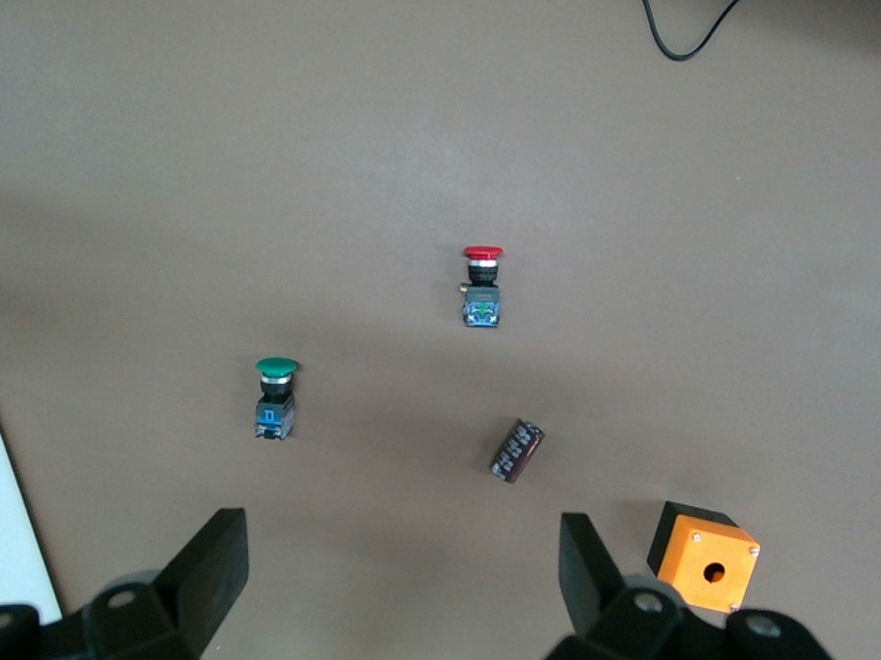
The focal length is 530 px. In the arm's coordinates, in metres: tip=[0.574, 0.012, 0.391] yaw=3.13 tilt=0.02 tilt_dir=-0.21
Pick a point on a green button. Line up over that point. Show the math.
Green button: at (276, 398)
Going straight down, the gripper lands at: (436, 346)
Offset right in the image: about -0.162 m
Offset up in the image: about -0.046 m
Image right, in the arm's axes = (cos(yaw), sin(yaw)) = (cos(3.13), sin(3.13)) = (-1.000, 0.012)
Image up, in the arm's axes = (-sin(yaw), cos(yaw)) = (-0.012, -1.000)
Move = offset right * image right + offset up * image up = -0.162 * (-1.000, 0.012) + (-0.046) * (-0.012, -1.000) = (0.163, 0.044) m
New position = tip + move = (0.574, 0.012) + (0.163, 0.044) = (0.737, 0.056) m
Length of the move = sqrt(0.163^2 + 0.044^2) = 0.169 m
Lined up to begin with (within 0.02 m)? 0.169 >= 0.02, so no
